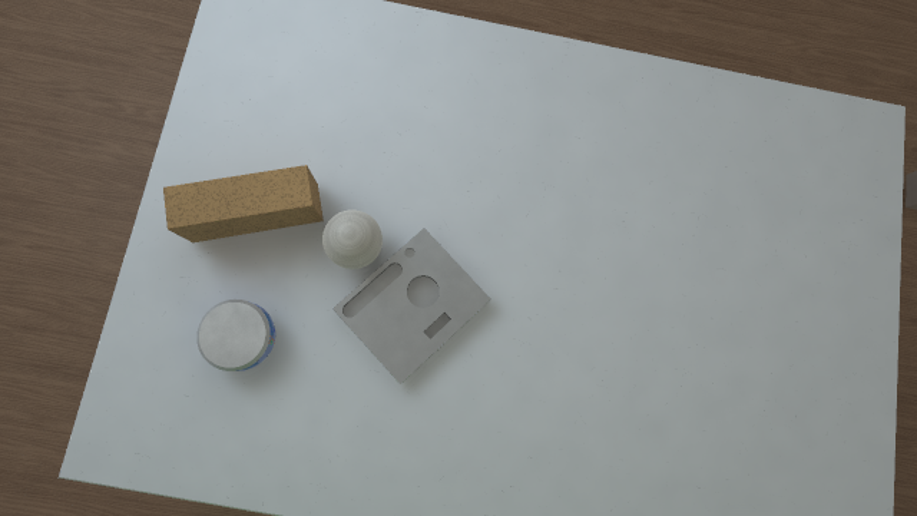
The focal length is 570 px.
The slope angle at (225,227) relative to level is 89°.
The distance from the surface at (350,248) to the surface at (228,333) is 0.176 m.
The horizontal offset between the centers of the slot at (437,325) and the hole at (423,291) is 0.046 m.
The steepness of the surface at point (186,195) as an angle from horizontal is 0°.
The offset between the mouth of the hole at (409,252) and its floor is 0.005 m.
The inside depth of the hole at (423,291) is 0.012 m.
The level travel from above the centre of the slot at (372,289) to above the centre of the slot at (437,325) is 0.092 m.
